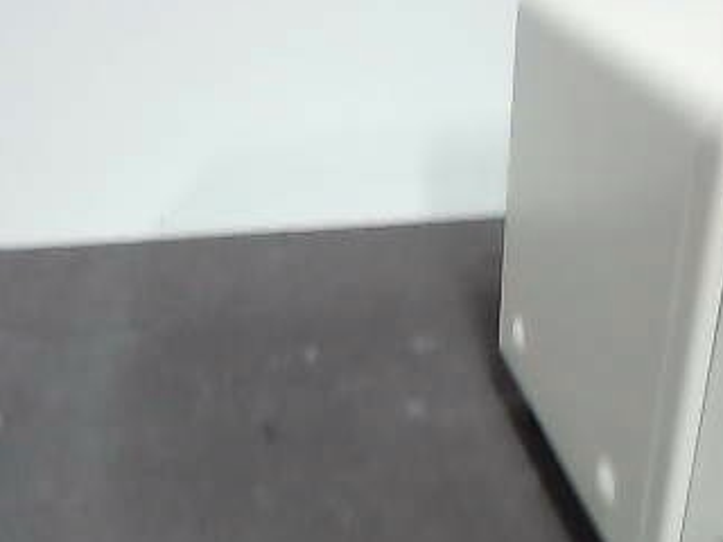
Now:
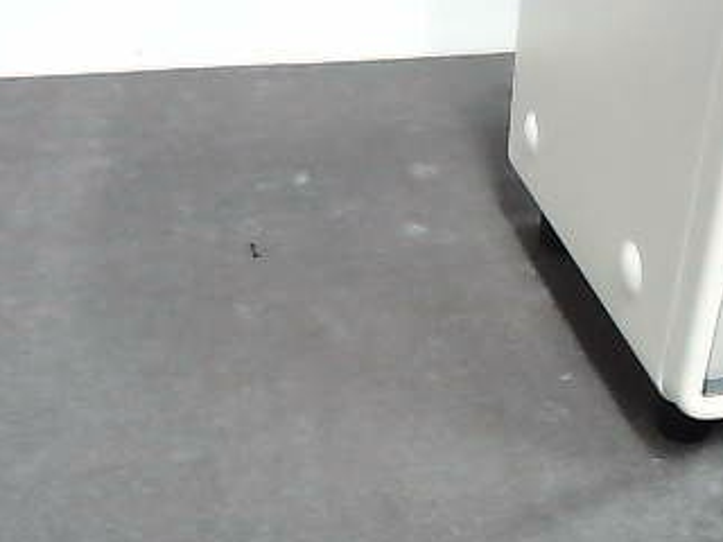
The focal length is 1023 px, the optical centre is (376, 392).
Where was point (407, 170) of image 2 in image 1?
[407, 345]
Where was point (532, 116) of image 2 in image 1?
[518, 320]
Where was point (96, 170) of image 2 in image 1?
[123, 346]
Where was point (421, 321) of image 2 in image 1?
[422, 507]
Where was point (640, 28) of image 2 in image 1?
[607, 281]
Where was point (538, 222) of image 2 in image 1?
[527, 409]
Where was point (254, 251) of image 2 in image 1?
[269, 433]
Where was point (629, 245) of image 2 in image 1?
[604, 460]
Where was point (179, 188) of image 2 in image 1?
[199, 365]
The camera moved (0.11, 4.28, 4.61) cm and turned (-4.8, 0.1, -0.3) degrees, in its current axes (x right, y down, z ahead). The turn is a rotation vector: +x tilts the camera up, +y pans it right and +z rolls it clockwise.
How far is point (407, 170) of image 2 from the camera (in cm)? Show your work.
In image 1: (407, 345)
Lens distortion: small
Without the rotation = (407, 345) rotated by (4.8, -0.1, 0.3) degrees = (406, 259)
Disparity in y = 259 - 170 = 89 px
Pixels from centre = 259 - 392 = -133 px
Depth = (focal length * move down - pixels from centre * move ahead) / disparity = (1023 * 4.28 - (-133) * 4.61) / 89 = (4378.44 - (-613.13)) / 89 = 4991.57 / 89 = 56.1 cm
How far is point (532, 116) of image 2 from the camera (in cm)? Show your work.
In image 1: (518, 320)
Lens distortion: small
Without the rotation = (518, 320) rotated by (4.8, -0.1, 0.3) degrees = (518, 234)
Disparity in y = 234 - 116 = 118 px
Pixels from centre = 234 - 392 = -158 px
Depth = (focal length * move down - pixels from centre * move ahead) / disparity = (1023 * 4.28 - (-158) * 4.61) / 118 = (4378.44 - (-728.38)) / 118 = 5106.82 / 118 = 43.3 cm
